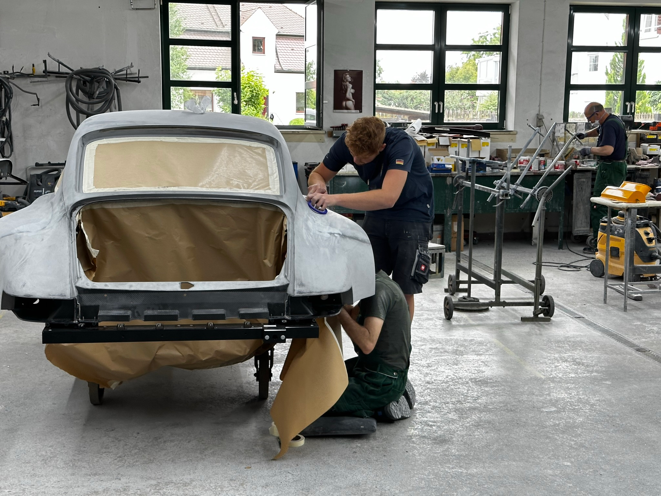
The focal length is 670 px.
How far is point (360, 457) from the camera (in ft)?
10.6

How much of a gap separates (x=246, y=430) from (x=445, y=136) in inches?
258

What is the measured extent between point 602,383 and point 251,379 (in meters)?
2.22

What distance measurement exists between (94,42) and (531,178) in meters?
6.14

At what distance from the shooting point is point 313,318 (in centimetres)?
304

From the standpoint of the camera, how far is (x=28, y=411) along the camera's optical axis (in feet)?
12.2

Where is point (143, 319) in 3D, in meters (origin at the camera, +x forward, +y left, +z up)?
(2.90, 0.81, -0.31)

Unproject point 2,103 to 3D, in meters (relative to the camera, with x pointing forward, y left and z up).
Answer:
(8.85, 4.31, 1.90)

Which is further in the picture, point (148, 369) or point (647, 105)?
point (647, 105)

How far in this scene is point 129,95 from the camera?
30.3 feet

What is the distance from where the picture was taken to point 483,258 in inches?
337

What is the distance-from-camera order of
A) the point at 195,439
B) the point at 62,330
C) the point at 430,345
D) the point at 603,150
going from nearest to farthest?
the point at 62,330 < the point at 195,439 < the point at 430,345 < the point at 603,150

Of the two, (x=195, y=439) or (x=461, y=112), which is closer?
(x=195, y=439)

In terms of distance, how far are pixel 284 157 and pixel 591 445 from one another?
2.15m

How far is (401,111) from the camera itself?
10.2 m

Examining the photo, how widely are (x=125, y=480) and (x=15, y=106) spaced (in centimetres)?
755

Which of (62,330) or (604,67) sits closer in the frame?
(62,330)

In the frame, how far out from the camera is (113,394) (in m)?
3.96

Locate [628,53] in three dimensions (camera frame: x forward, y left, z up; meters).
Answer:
(10.41, -4.60, 3.00)

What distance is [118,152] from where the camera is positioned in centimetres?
340

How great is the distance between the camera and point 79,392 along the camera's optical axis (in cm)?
398

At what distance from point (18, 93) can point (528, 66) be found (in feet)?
23.6

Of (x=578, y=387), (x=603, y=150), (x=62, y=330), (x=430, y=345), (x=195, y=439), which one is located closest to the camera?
(x=62, y=330)
